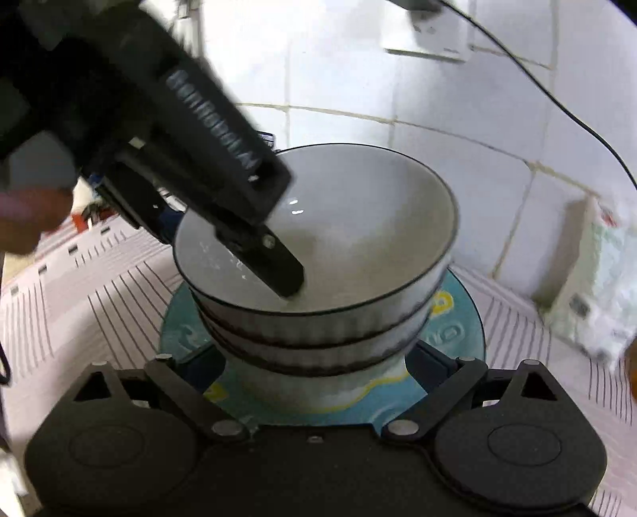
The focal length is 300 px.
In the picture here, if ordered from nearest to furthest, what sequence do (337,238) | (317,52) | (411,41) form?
(337,238), (411,41), (317,52)

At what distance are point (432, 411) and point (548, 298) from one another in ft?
0.924

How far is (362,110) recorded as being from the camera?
0.305 metres

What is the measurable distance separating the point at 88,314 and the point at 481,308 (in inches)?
14.03

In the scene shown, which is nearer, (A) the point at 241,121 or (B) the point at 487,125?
(A) the point at 241,121

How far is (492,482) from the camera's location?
3.5cm

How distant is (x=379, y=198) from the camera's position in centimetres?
15.0

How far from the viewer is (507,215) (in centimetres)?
25.5

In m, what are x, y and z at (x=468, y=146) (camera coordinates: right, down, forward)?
(0.151, -0.126, 0.250)

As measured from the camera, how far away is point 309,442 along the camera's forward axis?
53mm

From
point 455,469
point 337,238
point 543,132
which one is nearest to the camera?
point 455,469

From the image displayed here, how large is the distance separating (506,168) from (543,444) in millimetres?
275

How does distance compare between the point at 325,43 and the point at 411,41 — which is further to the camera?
the point at 325,43

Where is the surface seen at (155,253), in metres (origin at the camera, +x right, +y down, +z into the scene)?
(-0.171, -0.019, 0.279)

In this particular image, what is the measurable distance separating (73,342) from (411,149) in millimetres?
387

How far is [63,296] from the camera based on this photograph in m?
0.224

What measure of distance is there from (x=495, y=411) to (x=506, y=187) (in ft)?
0.870

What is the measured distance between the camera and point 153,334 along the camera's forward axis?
0.671 ft

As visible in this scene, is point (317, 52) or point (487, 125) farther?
point (317, 52)

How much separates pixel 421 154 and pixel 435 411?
29.3cm

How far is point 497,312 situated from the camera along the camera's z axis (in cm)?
22.7

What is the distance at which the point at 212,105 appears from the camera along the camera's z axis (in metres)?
0.069

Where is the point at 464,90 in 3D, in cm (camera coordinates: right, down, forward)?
(14.2, -17.5, 22.0)
